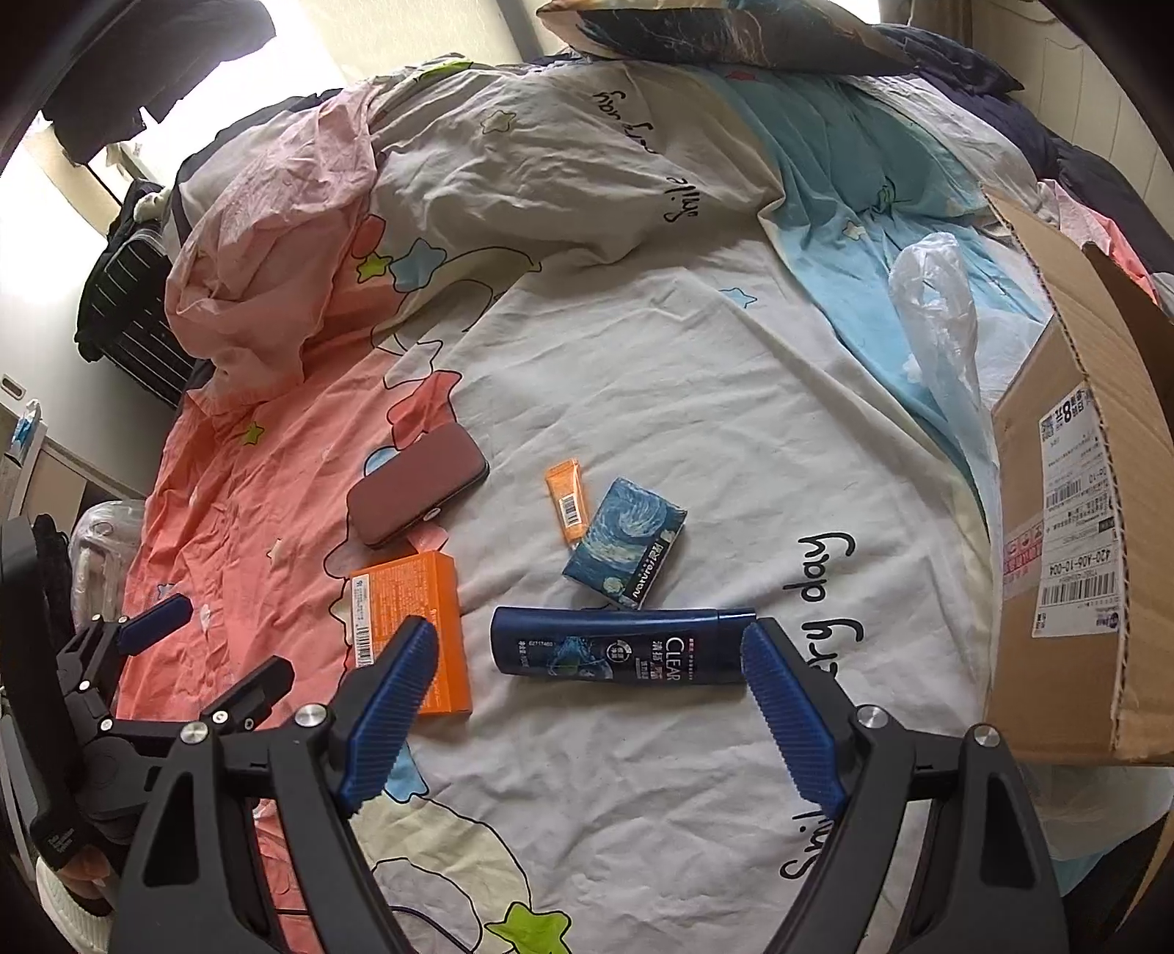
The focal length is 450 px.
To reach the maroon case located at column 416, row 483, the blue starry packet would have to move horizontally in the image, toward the left.
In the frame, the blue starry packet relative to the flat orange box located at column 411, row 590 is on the right.
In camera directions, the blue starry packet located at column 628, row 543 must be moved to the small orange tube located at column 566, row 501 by 3 centimetres to the left, 2 centimetres up and 4 centimetres forward.
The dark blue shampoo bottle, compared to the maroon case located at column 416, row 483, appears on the right side in the image.
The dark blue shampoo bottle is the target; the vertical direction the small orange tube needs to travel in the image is down.
